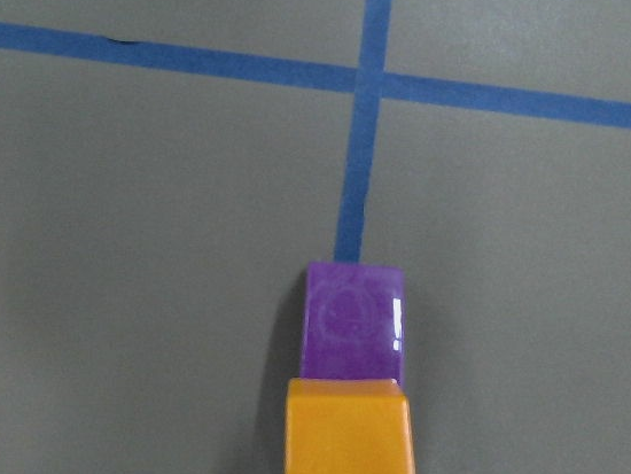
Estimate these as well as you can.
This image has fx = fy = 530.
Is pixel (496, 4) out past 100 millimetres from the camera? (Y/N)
Y.
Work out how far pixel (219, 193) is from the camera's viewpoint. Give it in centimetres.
19.9
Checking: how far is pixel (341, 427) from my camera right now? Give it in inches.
5.5
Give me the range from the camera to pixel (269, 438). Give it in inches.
7.6
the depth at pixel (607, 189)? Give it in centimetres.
20.3
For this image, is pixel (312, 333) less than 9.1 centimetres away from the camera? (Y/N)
N.
